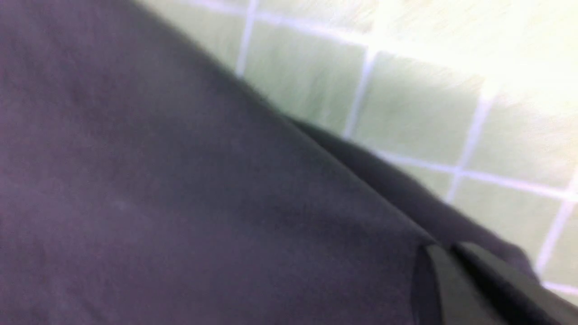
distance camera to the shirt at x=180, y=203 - 158 mm.
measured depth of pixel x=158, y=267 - 163 mm.
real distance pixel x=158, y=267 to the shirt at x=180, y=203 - 28 mm.
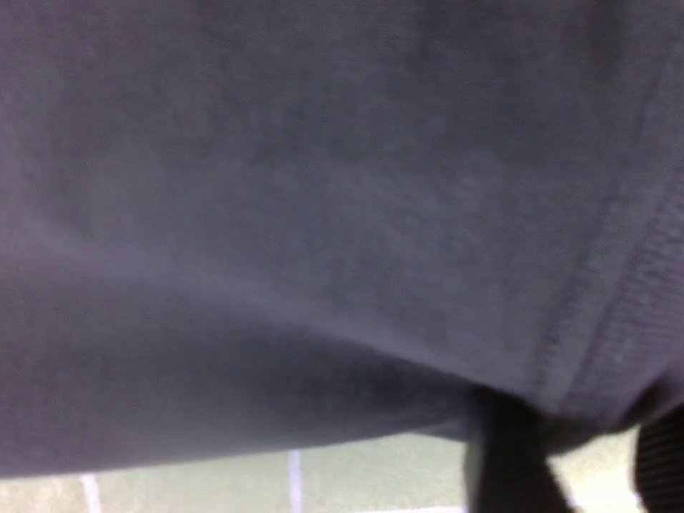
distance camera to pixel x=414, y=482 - 152 mm.
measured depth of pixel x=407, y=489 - 153 mm.
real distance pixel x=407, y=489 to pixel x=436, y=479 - 7 mm.
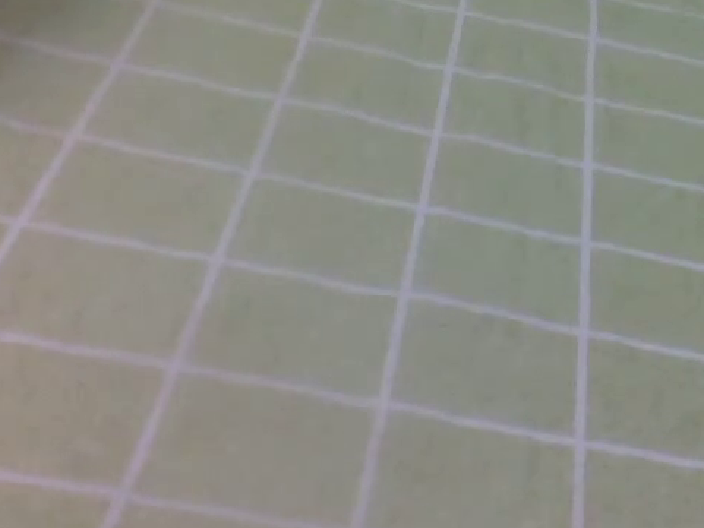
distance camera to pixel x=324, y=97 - 414 mm.
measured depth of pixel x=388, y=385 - 322 mm.
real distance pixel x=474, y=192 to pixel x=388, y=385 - 85 mm.
